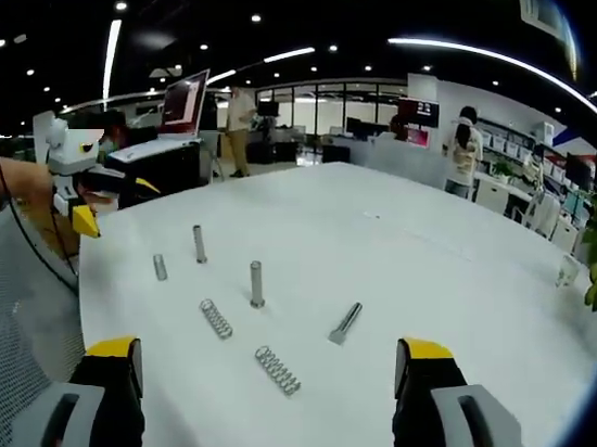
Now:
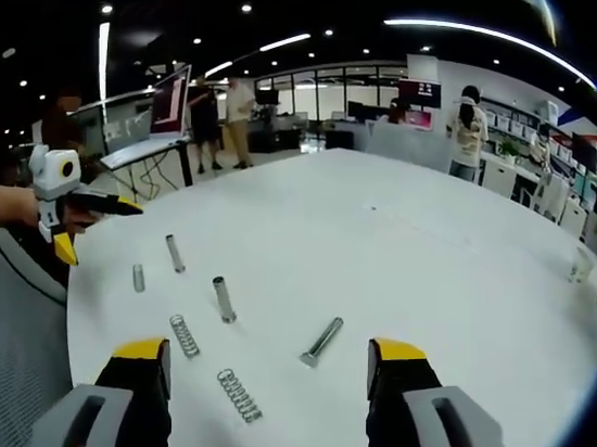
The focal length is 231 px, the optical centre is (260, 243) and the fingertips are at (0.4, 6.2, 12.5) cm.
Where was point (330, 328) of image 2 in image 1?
[352, 312]
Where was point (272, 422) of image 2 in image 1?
[309, 393]
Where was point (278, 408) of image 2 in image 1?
[313, 379]
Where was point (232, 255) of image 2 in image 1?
[252, 248]
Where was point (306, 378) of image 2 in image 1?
[334, 353]
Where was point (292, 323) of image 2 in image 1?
[317, 308]
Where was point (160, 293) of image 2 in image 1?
[183, 282]
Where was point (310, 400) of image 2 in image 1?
[341, 372]
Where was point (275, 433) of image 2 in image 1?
[310, 403]
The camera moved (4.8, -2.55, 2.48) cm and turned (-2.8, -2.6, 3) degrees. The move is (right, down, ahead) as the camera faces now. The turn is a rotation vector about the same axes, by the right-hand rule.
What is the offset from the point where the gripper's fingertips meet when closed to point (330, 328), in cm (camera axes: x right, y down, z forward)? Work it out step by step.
In image 1: (352, 312)
Lens distortion: too large to triangulate
Depth: about 21.4 cm
Right of the camera: about 7.1 cm
Down from the camera: about 8.6 cm
Offset = (right, down, depth) - fingertips = (7.1, 8.6, 21.4) - (0.4, 6.2, 12.5) = (6.7, 2.4, 8.9) cm
Between the fingers? no
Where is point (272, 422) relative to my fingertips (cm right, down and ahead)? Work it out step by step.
In image 1: (309, 393)
Lens distortion: too large to triangulate
Depth: about 14.3 cm
Right of the camera: about 1.0 cm
Down from the camera: about 14.3 cm
Offset = (right, down, depth) - fingertips = (1.0, 14.3, 14.3) - (0.4, 6.2, 12.5) = (0.6, 8.1, 1.8) cm
Between the fingers? no
